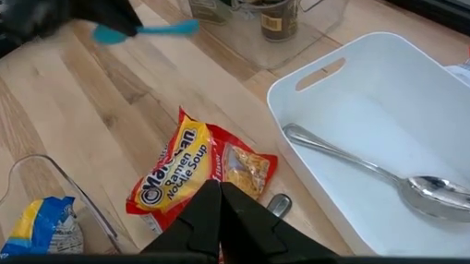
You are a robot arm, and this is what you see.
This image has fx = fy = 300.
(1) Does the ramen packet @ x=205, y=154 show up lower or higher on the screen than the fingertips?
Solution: Higher.
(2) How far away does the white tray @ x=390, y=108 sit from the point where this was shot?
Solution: About 31.9 cm.
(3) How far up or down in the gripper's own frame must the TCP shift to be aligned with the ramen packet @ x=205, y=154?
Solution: Down: 5.6 cm.
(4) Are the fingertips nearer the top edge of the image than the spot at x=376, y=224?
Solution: Yes.
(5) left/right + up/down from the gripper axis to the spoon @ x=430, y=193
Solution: Right: 19.8 cm and down: 7.7 cm.
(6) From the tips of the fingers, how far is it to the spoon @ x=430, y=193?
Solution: About 25.0 cm.
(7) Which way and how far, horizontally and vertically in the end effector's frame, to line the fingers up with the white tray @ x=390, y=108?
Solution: Right: 20.1 cm and down: 2.2 cm.
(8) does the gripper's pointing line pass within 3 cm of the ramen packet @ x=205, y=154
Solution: No.
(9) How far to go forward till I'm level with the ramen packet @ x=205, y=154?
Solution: About 17.0 cm.
